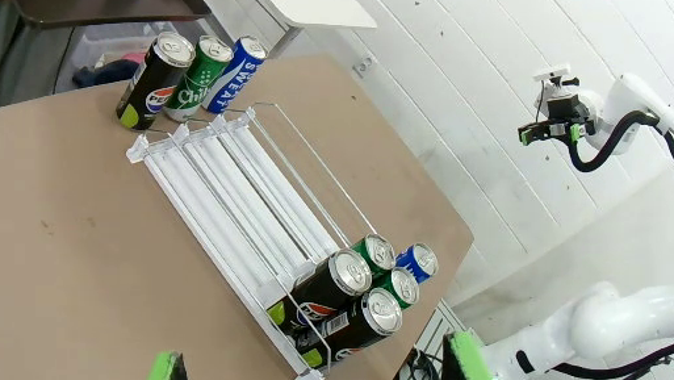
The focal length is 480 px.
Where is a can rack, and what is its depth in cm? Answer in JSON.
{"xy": [241, 201], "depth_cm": 66.6}
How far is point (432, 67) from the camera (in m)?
1.985
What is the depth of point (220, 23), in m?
2.466
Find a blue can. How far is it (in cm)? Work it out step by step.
Position in the image: (418, 259)
Opposite edges: (406, 250), (431, 275)
Apparent size = √((431 − 406)² + (275 − 250)²) = 35 px
Physical size ≈ 4.9 cm
Depth = focal length × physical size / apparent size = 480 × 4.9 / 35 = 67.2 cm
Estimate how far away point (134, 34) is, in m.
1.930
